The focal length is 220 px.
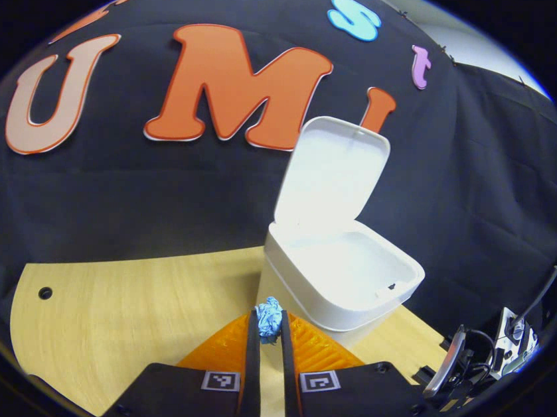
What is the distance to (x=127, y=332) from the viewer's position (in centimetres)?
29.8

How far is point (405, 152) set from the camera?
743mm

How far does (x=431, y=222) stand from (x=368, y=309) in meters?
0.812

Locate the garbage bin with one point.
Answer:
(338, 281)

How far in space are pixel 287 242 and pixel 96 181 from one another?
410 mm

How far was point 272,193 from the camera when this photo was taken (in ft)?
1.964

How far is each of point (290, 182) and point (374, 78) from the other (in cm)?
53.6

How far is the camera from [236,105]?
0.389m

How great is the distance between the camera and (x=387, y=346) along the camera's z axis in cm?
38.2

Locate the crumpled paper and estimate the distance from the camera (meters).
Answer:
[268,316], 0.124 meters

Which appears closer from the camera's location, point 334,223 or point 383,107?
point 334,223

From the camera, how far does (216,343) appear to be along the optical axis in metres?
0.087

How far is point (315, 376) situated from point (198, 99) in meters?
0.458

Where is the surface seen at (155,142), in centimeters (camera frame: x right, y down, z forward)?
(-24.0, -15.2, 35.1)

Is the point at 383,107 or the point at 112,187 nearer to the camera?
the point at 112,187

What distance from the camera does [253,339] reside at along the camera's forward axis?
0.094 m

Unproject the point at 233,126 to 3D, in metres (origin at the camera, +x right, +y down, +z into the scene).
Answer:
(-0.094, -0.201, 0.420)

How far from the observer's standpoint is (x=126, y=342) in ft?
0.894
